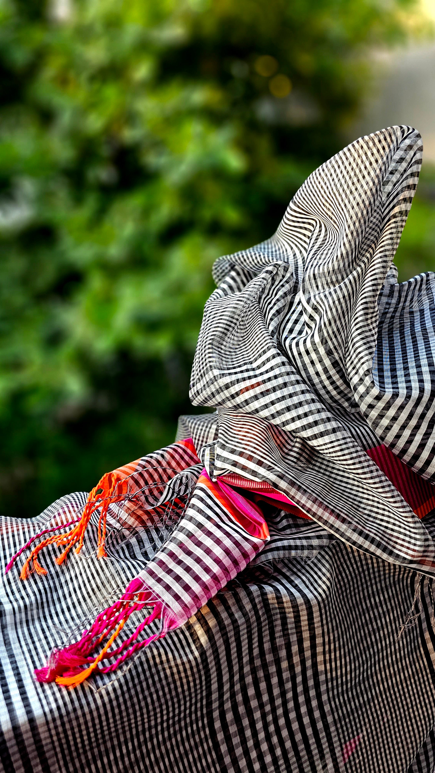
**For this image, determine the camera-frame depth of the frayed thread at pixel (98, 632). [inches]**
17.0 in

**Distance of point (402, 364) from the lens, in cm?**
44.8 cm

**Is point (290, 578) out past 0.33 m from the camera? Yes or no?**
yes

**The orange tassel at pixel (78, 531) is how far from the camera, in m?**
0.501 m

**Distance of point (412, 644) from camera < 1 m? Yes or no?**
yes

